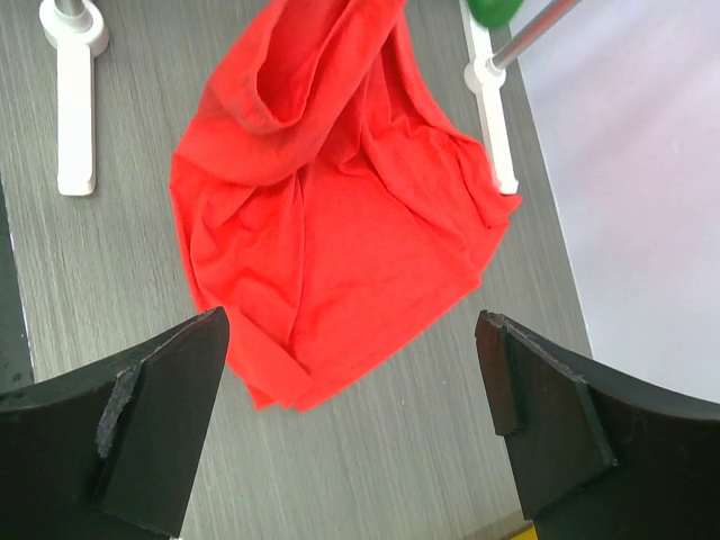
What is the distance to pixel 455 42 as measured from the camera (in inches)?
26.08

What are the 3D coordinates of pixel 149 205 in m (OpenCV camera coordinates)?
(-0.230, -0.069, 0.474)

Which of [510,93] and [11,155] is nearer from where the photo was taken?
[11,155]

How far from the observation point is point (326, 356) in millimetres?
513

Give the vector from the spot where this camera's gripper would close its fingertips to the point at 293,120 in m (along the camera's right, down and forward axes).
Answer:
(-0.050, -0.132, 0.190)

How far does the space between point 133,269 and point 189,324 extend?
38.8 centimetres

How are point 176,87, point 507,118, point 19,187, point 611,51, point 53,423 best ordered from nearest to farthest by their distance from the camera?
point 53,423 → point 19,187 → point 176,87 → point 611,51 → point 507,118

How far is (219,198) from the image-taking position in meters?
0.488

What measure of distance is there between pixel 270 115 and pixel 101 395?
0.941ft

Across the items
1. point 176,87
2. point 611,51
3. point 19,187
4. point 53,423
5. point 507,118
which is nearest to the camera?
point 53,423

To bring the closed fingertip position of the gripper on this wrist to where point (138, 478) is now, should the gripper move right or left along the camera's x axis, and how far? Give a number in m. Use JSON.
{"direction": "left", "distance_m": 0.044}

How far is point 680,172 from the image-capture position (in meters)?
0.520

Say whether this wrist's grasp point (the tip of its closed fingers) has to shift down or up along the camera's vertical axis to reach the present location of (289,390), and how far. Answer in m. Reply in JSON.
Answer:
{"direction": "down", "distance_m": 0.110}

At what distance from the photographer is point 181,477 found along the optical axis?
112 mm

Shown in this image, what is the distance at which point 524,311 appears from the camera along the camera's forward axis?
2.096 ft

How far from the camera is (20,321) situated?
16.69 inches

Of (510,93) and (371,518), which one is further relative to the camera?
(510,93)

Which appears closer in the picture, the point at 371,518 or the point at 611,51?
the point at 371,518

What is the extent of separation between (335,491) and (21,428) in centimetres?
50.1

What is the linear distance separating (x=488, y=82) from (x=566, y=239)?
266mm

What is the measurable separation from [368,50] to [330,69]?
3.4 cm

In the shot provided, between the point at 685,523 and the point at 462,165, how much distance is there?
1.961 ft

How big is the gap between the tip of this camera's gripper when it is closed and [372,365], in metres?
0.402

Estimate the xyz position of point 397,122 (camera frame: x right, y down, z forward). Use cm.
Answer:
(4.8, -19.7, 58.7)

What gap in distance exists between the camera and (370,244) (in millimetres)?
559

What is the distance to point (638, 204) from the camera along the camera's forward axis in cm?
57.1

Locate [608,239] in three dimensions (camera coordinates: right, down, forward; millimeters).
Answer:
(349, -43, 619)
